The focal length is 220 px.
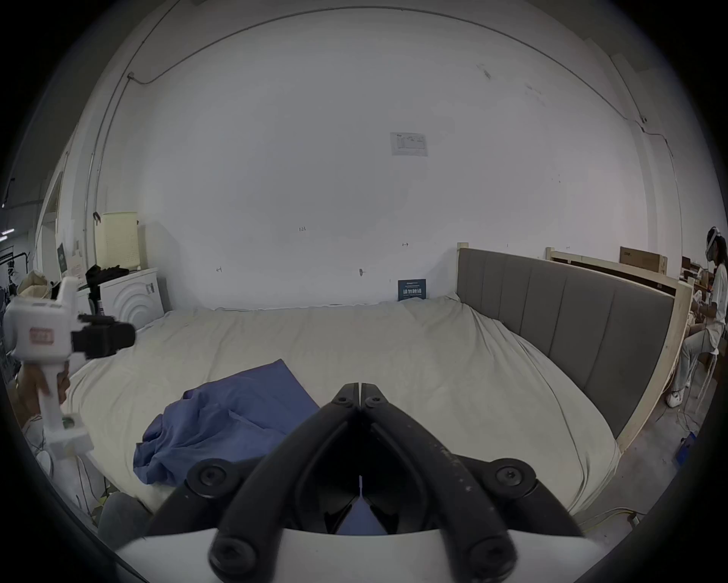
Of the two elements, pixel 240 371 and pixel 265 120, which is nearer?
pixel 240 371

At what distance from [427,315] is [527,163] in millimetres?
1390

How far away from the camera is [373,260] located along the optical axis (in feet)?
4.14

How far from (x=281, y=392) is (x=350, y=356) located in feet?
0.83

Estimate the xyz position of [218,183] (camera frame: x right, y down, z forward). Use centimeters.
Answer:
(-97.7, -73.0, 111.0)

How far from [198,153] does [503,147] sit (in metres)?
2.17

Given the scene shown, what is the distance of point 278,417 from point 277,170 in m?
1.29

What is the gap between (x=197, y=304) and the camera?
1.31 m

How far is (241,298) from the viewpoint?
1299mm

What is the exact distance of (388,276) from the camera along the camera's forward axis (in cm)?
128.3

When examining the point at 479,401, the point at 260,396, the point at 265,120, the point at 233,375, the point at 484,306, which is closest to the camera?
the point at 479,401

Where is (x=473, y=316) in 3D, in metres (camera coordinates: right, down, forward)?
(0.466, 0.105, 0.843)

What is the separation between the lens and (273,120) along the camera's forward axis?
1.02 m

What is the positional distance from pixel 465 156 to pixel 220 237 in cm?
168.6

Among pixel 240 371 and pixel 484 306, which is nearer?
pixel 240 371

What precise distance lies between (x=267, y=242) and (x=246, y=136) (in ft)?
2.51

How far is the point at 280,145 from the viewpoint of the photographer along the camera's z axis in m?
1.07

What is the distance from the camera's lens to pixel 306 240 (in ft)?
4.02

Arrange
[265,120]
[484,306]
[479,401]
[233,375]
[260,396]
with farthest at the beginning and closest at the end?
[265,120]
[484,306]
[233,375]
[260,396]
[479,401]

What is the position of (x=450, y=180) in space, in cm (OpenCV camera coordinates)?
(53.4, -69.0, 114.6)

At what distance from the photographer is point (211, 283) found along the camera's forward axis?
1272 millimetres

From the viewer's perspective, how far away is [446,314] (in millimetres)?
929

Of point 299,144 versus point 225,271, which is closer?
point 299,144
